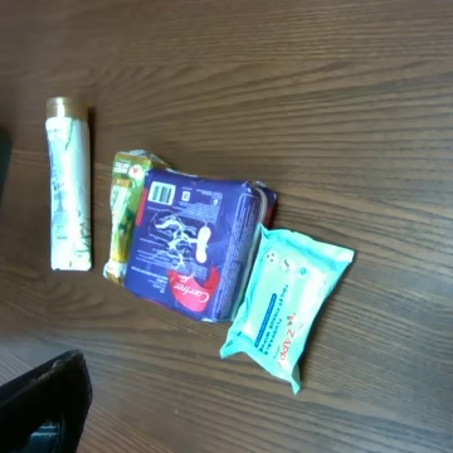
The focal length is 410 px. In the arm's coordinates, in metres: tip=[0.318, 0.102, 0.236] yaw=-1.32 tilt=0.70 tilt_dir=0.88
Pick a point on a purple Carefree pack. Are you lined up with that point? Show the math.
Purple Carefree pack: pixel (203, 214)
Going straight down, the gripper lands at: (429, 305)
Offset right in the picture ≈ -0.176 m
Offset up in the picture ≈ 0.074 m
Picture right, in the arm's axes = (cos(yaw), sin(yaw)) = (cos(-1.32), sin(-1.32)) = (0.248, -0.969)
Picture up, in the arm's axes = (-sin(yaw), cos(yaw)) = (0.969, 0.248)
Move = offset right * picture right + offset up * picture up = -0.176 * (0.248, -0.969) + 0.074 * (0.969, 0.248) = (0.028, 0.189) m
New position = tip + move = (0.318, 0.102) + (0.028, 0.189) = (0.346, 0.291) m
Length of the move = sqrt(0.028^2 + 0.189^2) = 0.191 m
Lined up (within 0.02 m)? 0.191 >= 0.02, so no
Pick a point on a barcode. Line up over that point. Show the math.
Barcode: pixel (160, 195)
Going straight down, the gripper lands at: (429, 305)
Offset right in the picture ≈ -0.228 m
Offset up in the picture ≈ 0.096 m
Picture right, in the arm's axes = (cos(yaw), sin(yaw)) = (cos(-1.32), sin(-1.32)) = (0.248, -0.969)
Picture up, in the arm's axes = (-sin(yaw), cos(yaw)) = (0.969, 0.248)
Move = offset right * picture right + offset up * picture up = -0.228 * (0.248, -0.969) + 0.096 * (0.969, 0.248) = (0.036, 0.245) m
New position = tip + move = (0.318, 0.102) + (0.036, 0.245) = (0.354, 0.347) m
Length of the move = sqrt(0.036^2 + 0.245^2) = 0.248 m
Lined up before moving (within 0.02 m)? 0.248 >= 0.02, so no
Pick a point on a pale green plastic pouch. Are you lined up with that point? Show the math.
Pale green plastic pouch: pixel (301, 264)
Going straight down, the gripper lands at: (429, 305)
Offset right in the picture ≈ -0.097 m
Offset up in the picture ≈ 0.031 m
Picture right, in the arm's axes = (cos(yaw), sin(yaw)) = (cos(-1.32), sin(-1.32)) = (0.248, -0.969)
Picture up, in the arm's axes = (-sin(yaw), cos(yaw)) = (0.969, 0.248)
Move = offset right * picture right + offset up * picture up = -0.097 * (0.248, -0.969) + 0.031 * (0.969, 0.248) = (0.006, 0.102) m
New position = tip + move = (0.318, 0.102) + (0.006, 0.102) = (0.324, 0.204) m
Length of the move = sqrt(0.006^2 + 0.102^2) = 0.102 m
Lined up (within 0.02 m)? 0.102 >= 0.02, so no
